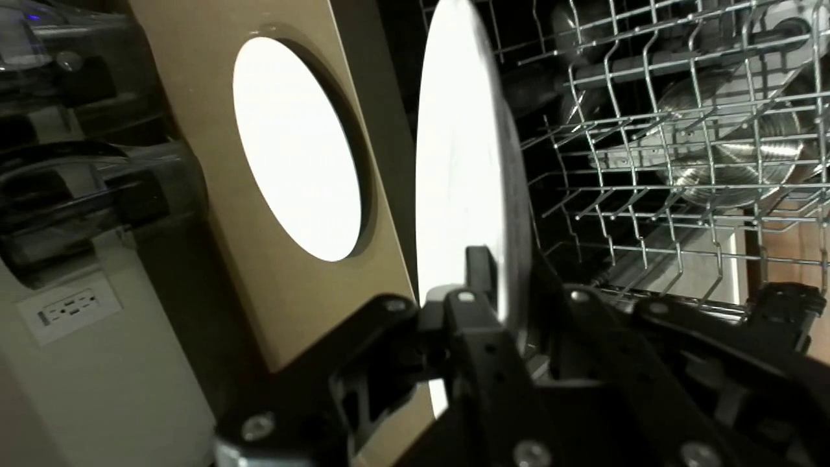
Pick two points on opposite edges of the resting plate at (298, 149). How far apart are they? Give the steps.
Real span ≈ 19.7 cm
Opposite edges: (254, 38), (339, 260)
Span in the image = √((339 − 254)² + (260 − 38)²) = 238 px
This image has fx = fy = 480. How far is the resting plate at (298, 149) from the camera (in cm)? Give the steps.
Depth = focal length × real span / span in the image = 480 × 19.7 / 238 = 39.7 cm
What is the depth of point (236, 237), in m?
0.716
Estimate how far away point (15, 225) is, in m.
0.573
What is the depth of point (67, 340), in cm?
76.6
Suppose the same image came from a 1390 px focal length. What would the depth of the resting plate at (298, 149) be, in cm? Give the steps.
Depth = focal length × real span / span in the image = 1390 × 19.7 / 238 = 115.1 cm
